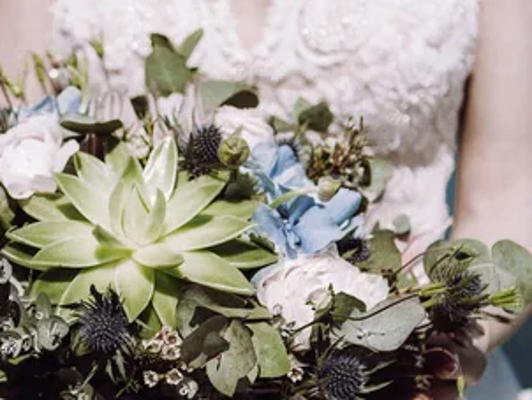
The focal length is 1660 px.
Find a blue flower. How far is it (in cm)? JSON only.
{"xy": [309, 222], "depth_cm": 103.8}
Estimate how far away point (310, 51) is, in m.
1.257
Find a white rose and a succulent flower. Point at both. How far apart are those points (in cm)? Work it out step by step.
White rose: pixel (312, 288), depth ≈ 99.9 cm
Succulent flower: pixel (134, 233), depth ≈ 98.6 cm
Offset across the image ≈ 11.2 cm
Depth offset = 99.9 - 98.6 = 1.3 cm
Distance = sqrt(offset across the image^2 + depth offset^2) = sqrt(11.2^2 + 1.3^2) = 11.3 cm
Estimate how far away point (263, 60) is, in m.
1.270
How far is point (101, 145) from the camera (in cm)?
106.6
